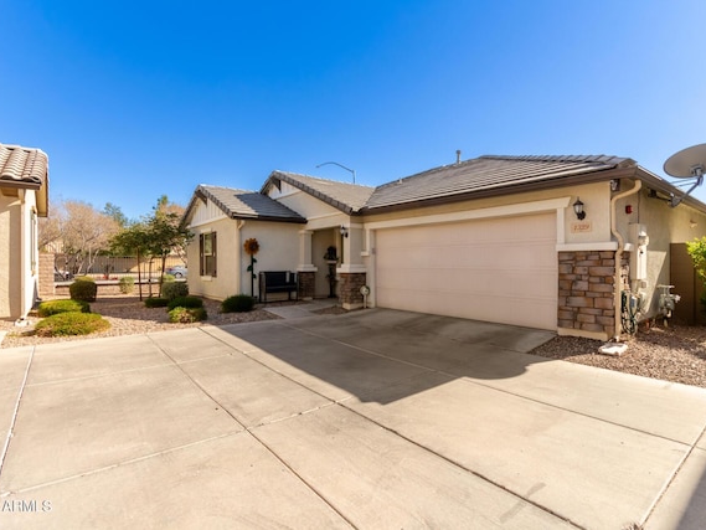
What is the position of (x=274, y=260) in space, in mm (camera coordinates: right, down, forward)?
(-2776, -179, 12515)

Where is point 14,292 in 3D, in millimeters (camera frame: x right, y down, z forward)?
(-7737, 623, 8171)

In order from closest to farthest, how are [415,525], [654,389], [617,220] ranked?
[415,525] < [654,389] < [617,220]

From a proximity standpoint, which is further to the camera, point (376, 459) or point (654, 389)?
point (654, 389)

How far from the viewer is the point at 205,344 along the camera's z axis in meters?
6.78

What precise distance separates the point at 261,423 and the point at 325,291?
1013cm

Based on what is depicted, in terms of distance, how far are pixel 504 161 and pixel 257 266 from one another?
27.8 ft

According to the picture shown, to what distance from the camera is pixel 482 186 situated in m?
7.58

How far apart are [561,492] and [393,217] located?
26.2 feet

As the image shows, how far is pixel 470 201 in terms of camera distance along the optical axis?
7.85m

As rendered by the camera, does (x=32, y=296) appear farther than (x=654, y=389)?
Yes

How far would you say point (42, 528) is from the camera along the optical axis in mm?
2117

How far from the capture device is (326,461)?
2787 millimetres

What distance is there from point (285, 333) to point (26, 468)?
508cm

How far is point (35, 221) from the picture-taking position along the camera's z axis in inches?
471

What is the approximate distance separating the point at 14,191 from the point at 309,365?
8100 mm

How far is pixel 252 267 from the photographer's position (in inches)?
474

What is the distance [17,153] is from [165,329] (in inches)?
272

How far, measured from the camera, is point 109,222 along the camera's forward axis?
29.6 meters

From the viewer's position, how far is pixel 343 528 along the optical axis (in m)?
2.07

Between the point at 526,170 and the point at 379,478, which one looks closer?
the point at 379,478

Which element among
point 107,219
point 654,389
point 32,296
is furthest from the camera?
point 107,219

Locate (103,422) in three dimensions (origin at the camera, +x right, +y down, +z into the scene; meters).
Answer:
(-2.48, 1.57, 3.54)
